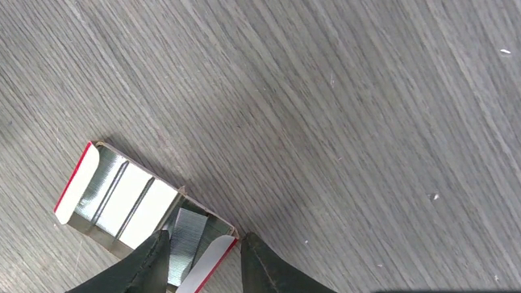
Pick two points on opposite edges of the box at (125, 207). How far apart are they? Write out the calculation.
Real span: about 7.5 cm
Opposite edges: (72, 173), (217, 267)
Span in pixels = sqrt((217 - 72)^2 + (267 - 173)^2) = 173 px
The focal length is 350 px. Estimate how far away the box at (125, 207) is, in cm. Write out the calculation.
Distance from the camera = focal length * real span / span in pixels = 350 * 7.5 / 173 = 15.2 cm
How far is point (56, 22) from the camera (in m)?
0.136
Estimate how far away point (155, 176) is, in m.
0.149
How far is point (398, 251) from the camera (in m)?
0.145
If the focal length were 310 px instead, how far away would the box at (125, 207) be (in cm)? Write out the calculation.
Distance from the camera = focal length * real span / span in pixels = 310 * 7.5 / 173 = 13.4 cm
